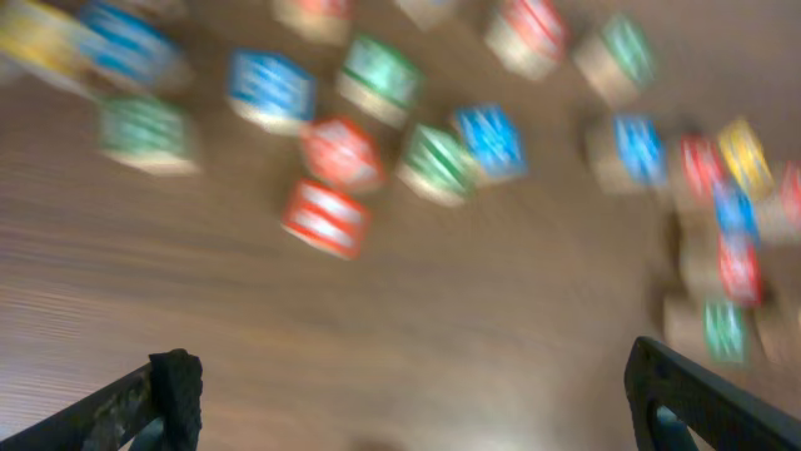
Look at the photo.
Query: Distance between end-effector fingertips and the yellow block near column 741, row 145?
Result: Approximately 35.2cm
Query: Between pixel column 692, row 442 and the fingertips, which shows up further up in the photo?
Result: The fingertips
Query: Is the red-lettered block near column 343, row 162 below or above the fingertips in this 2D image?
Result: Above
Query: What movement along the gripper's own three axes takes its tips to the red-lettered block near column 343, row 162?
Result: Left by 3.4cm, up by 0.0cm, forward by 16.2cm
